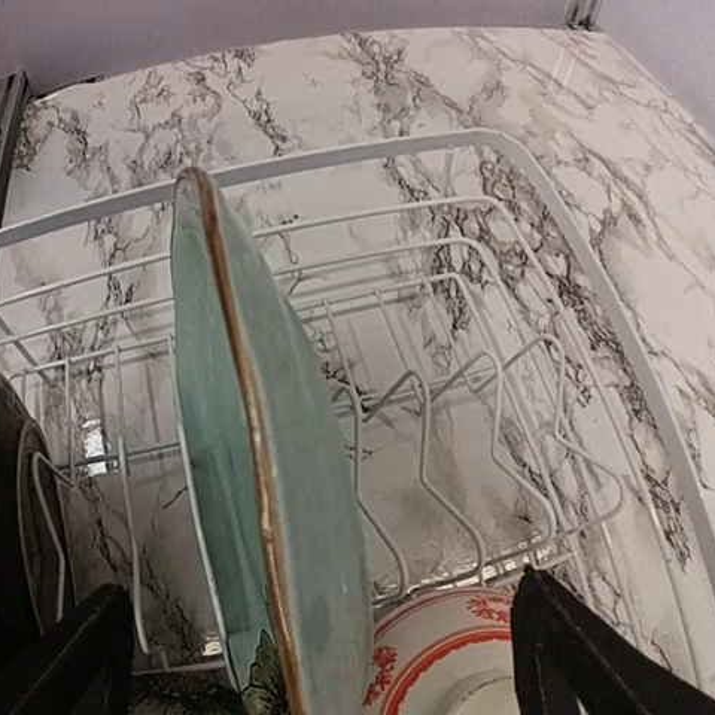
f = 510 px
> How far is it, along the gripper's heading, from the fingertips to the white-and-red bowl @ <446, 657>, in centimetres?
3.4 centimetres
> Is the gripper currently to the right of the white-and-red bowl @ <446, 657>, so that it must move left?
No
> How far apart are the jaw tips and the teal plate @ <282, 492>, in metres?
0.047 metres
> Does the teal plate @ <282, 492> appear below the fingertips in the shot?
No
